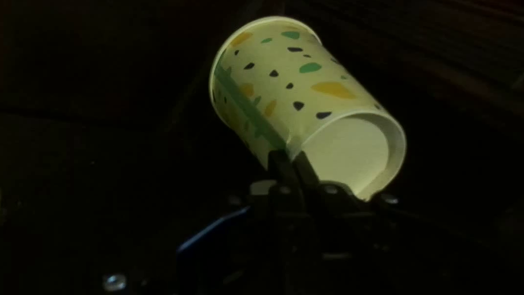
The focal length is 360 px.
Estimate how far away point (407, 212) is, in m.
0.111
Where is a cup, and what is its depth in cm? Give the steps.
Position in the image: (293, 104)
Edge pixels: (257, 158), (348, 73)
Apparent size = sqrt((348 - 257)^2 + (158 - 73)^2) = 125 px
Real size: about 6.4 cm
Distance from the camera = focal length * real size / apparent size = 360 * 6.4 / 125 = 18.4 cm
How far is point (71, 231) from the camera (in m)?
0.196
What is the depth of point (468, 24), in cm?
18.0
